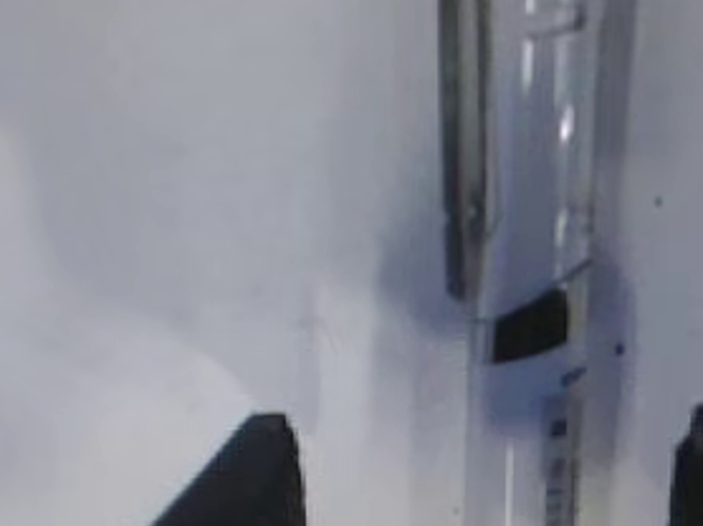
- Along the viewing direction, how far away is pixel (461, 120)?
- 115 mm or so.
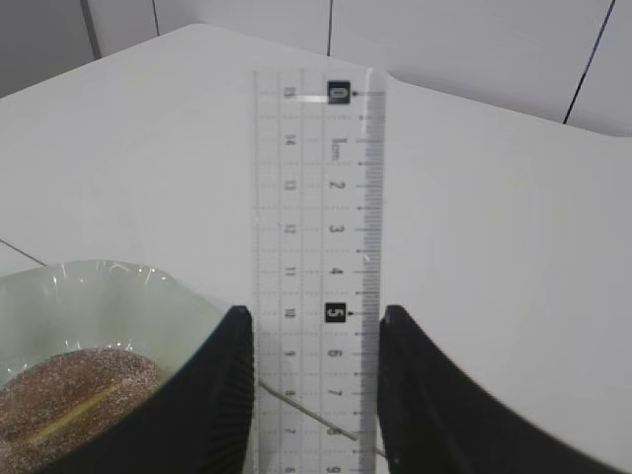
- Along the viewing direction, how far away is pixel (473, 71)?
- 767 mm or so.
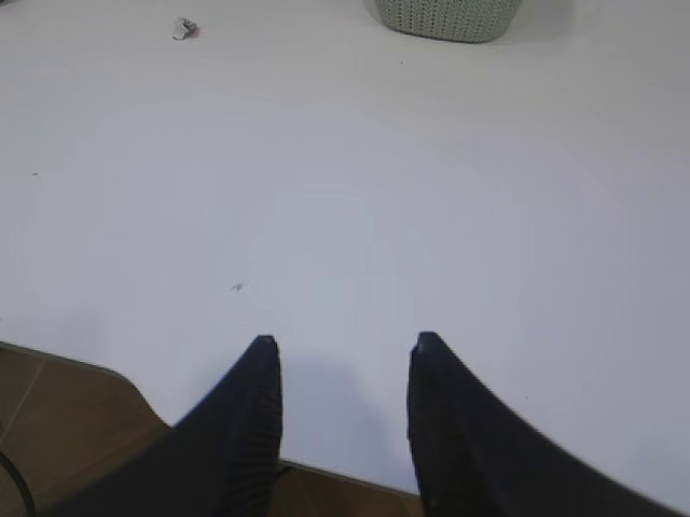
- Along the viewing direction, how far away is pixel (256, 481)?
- 93 mm or so.
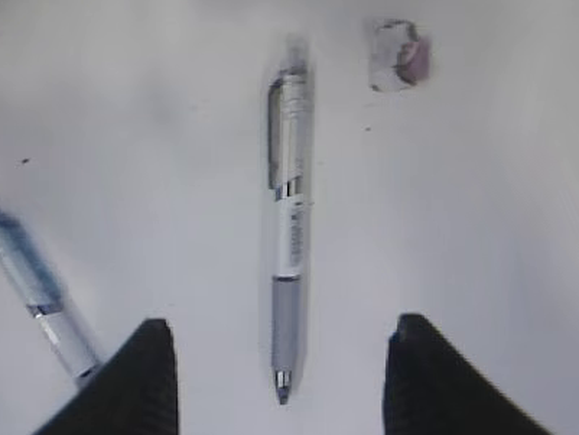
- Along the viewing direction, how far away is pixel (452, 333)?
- 284 mm or so.
